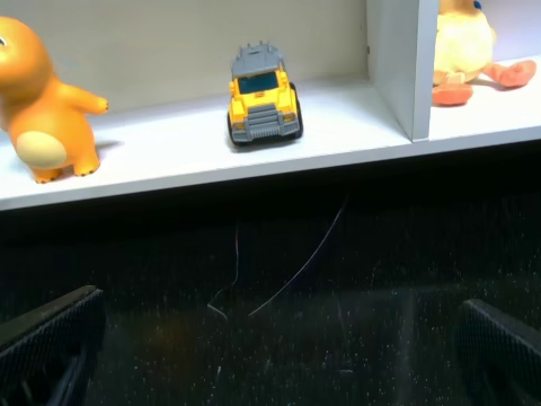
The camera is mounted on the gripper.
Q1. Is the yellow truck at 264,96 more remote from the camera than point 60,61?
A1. no

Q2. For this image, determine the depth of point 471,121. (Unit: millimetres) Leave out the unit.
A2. 292

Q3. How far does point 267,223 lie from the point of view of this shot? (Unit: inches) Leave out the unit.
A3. 15.1

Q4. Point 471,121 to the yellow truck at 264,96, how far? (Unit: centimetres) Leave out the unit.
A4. 16.7

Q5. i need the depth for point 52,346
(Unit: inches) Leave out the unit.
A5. 3.0

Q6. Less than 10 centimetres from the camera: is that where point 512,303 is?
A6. no

